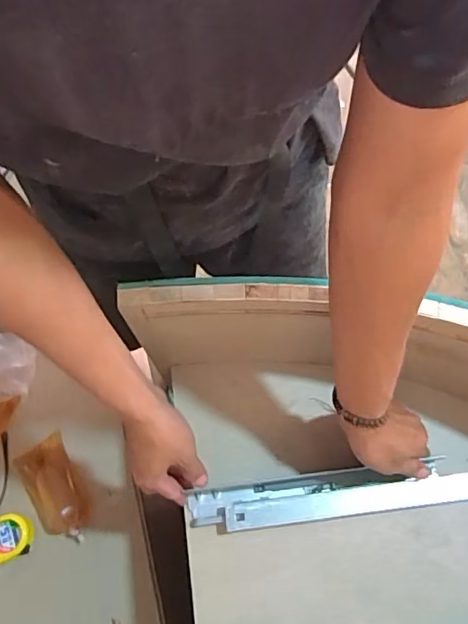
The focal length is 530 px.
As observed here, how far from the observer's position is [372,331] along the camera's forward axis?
395mm

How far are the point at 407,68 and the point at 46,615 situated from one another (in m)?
0.919

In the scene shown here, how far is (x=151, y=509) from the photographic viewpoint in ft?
2.934

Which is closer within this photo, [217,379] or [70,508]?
[217,379]

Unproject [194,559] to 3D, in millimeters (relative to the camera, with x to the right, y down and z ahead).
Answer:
(-46, 285, 604)

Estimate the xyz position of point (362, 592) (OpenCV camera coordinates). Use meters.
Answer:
(0.141, 0.310, 0.564)

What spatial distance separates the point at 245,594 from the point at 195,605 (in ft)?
0.188

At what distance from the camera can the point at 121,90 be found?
0.292m

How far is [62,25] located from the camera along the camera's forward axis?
0.813 ft

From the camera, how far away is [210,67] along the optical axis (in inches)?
12.44

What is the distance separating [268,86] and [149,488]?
399mm

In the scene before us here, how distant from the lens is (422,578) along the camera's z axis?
1.862 feet

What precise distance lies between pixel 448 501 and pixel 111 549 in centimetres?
54.0

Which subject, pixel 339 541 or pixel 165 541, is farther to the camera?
pixel 165 541

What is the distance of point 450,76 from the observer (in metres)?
0.242

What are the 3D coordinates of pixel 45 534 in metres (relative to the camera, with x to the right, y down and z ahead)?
(-0.312, 0.369, 0.885)

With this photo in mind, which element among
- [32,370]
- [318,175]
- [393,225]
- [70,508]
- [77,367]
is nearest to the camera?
[393,225]

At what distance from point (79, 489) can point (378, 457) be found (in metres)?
0.565

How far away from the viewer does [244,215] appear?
534mm

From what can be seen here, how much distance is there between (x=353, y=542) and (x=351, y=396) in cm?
23.2

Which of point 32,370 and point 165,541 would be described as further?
point 32,370

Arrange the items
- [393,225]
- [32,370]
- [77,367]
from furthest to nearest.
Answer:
[32,370] → [77,367] → [393,225]

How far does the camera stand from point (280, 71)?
0.319 meters
